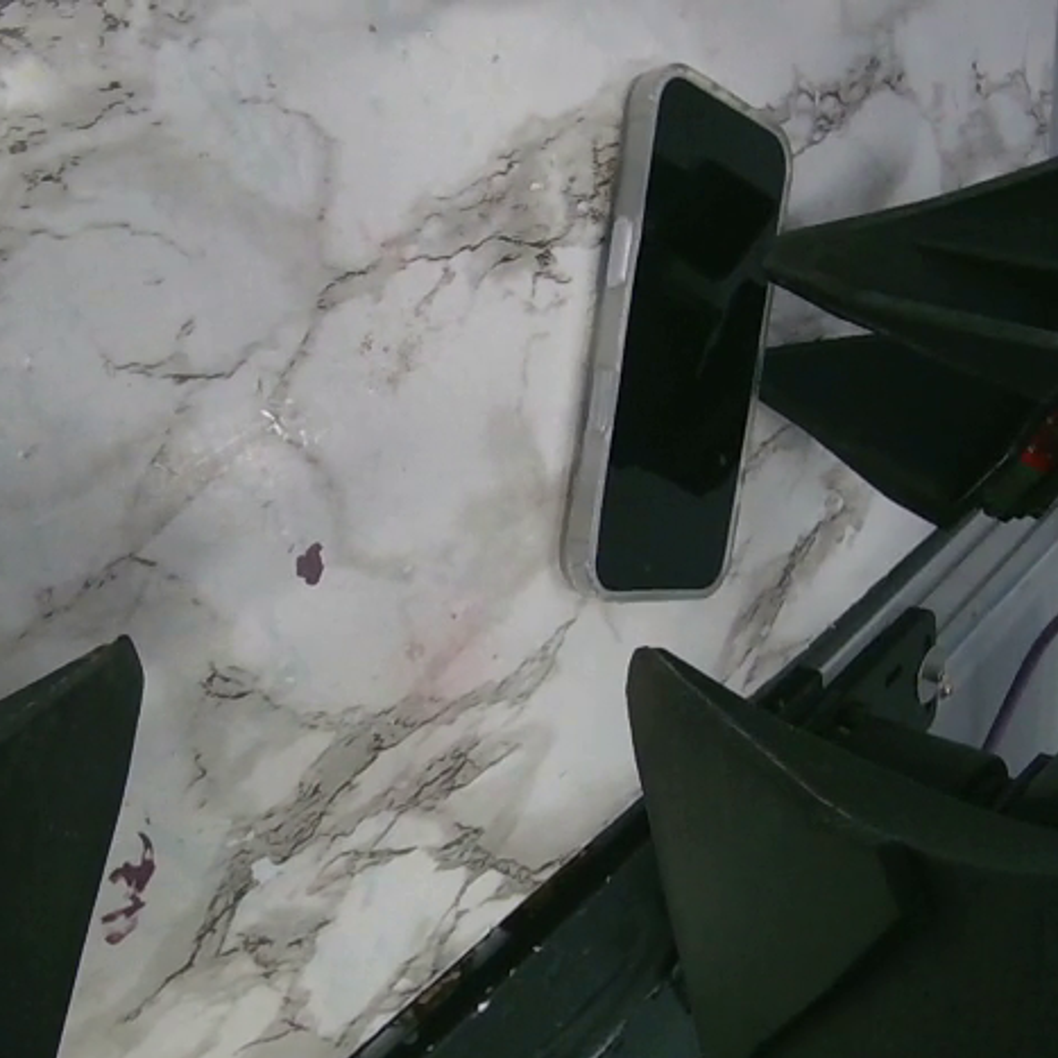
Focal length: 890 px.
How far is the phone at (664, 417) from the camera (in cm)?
25.9
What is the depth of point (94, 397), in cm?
17.1
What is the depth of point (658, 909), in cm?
33.4
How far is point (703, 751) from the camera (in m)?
0.11
